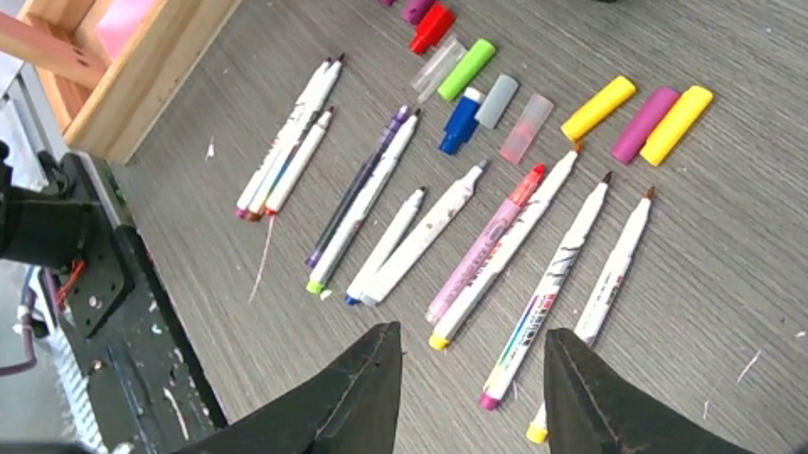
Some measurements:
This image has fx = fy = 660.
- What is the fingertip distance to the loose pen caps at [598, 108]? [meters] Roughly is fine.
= 0.22
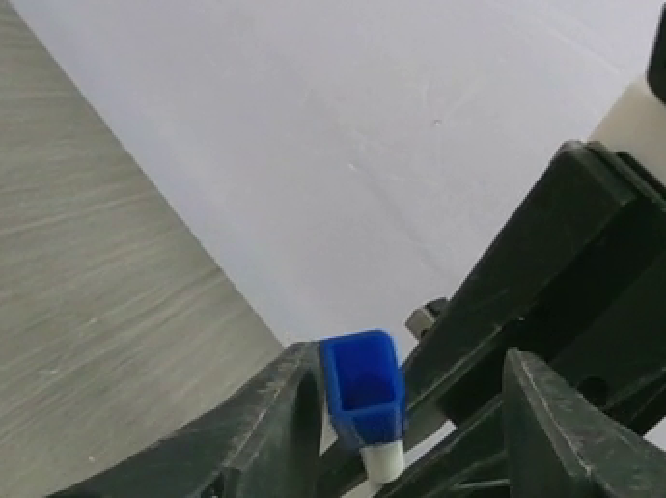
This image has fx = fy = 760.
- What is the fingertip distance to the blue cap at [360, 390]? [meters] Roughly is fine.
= 0.03
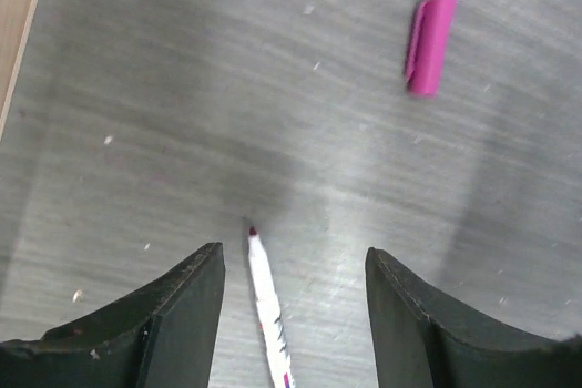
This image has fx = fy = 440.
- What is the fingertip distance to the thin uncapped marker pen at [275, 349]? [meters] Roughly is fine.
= 0.08
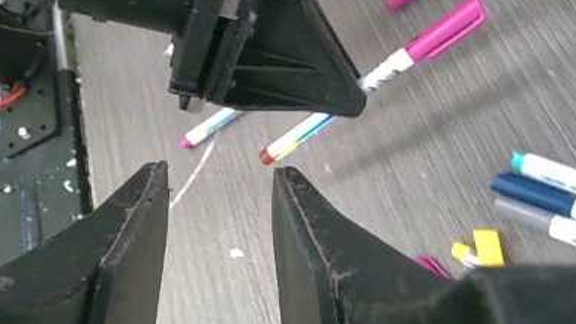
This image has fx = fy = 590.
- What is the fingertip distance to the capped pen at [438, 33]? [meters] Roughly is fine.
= 0.18
